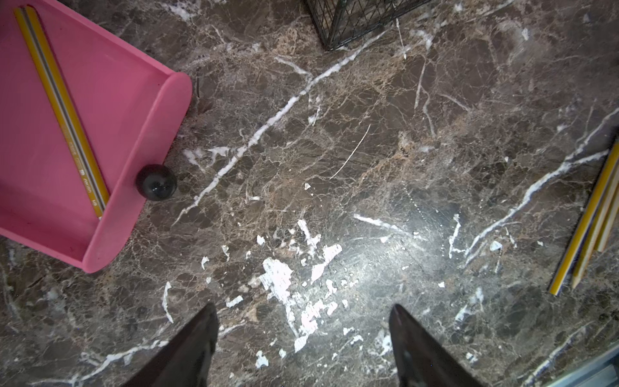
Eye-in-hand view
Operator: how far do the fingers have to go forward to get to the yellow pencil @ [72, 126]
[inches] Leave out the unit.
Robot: 5
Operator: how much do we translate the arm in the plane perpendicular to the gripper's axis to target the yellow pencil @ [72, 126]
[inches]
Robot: left by 8, then up by 2
